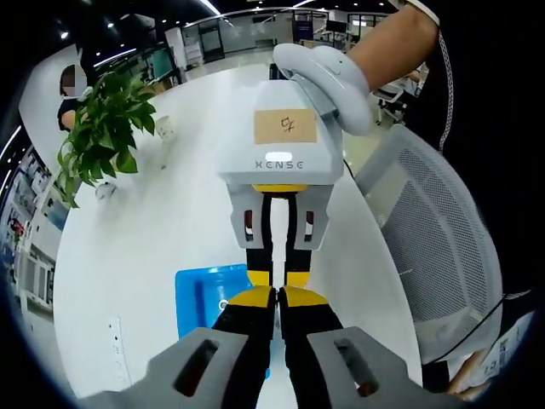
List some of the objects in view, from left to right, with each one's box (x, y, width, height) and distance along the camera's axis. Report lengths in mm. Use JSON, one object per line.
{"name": "white cup", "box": [155, 115, 20, 26], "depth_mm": 503}
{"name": "blue plastic tray", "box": [175, 264, 77, 74], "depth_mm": 257}

